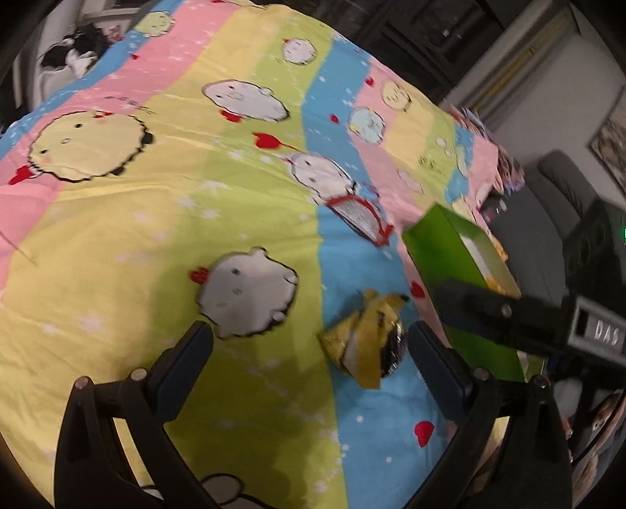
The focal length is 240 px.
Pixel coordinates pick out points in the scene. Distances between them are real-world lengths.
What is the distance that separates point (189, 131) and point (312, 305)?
228 millimetres

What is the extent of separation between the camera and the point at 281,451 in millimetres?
100

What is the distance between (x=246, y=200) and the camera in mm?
204

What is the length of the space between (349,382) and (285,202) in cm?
17.0

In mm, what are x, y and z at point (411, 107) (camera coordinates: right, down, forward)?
(266, -407, 524)

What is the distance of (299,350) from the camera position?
15.0 centimetres

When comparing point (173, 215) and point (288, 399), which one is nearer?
point (288, 399)

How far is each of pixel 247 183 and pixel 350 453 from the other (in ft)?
0.782

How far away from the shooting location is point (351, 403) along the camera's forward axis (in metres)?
0.140

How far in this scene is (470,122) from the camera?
0.648 meters

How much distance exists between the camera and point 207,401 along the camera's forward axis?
0.333 ft

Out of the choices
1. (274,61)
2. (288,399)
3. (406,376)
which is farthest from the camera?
(274,61)

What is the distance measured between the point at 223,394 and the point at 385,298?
4.44 inches

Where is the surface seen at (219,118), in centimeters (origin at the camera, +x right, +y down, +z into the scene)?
(-12.5, -18.3, 26.2)

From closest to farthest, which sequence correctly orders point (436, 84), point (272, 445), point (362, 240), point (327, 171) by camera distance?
1. point (272, 445)
2. point (362, 240)
3. point (327, 171)
4. point (436, 84)

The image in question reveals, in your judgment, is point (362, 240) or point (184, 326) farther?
point (362, 240)

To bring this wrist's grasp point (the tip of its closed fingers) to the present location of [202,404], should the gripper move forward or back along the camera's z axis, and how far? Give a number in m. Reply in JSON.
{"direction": "back", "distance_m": 0.032}

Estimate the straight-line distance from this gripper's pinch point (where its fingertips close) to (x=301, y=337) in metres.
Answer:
0.034

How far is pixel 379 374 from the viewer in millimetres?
131

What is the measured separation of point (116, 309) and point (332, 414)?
0.480ft

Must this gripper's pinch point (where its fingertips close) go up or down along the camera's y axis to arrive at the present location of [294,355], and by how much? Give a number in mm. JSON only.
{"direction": "down", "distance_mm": 29}

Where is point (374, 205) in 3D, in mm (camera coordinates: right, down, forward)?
(84, -71, 321)

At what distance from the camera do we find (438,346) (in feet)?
0.271

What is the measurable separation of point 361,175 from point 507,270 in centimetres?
30.6

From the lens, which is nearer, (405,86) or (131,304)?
(131,304)

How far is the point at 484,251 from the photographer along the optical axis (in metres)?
0.360

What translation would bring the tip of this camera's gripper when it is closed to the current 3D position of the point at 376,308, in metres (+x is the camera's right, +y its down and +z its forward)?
(0.039, -0.003, 0.012)
